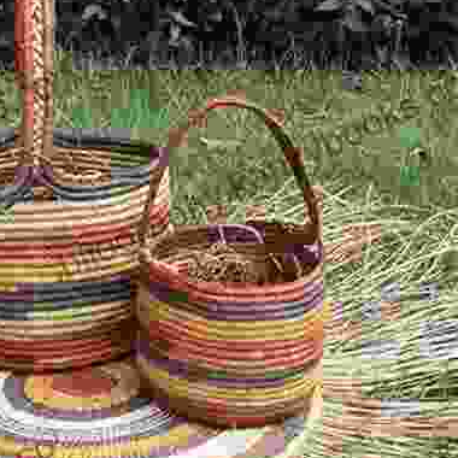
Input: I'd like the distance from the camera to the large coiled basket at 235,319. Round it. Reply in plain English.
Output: The depth at the large coiled basket at 235,319 is 2.0 m.
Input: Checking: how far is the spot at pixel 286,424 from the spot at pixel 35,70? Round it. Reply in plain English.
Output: Between the spot at pixel 286,424 and the spot at pixel 35,70, the distance is 0.5 m.
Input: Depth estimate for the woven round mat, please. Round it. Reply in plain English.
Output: The woven round mat has a depth from the camera of 2.0 m.
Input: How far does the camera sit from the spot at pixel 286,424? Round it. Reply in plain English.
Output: The estimated depth of the spot at pixel 286,424 from the camera is 2.0 m.
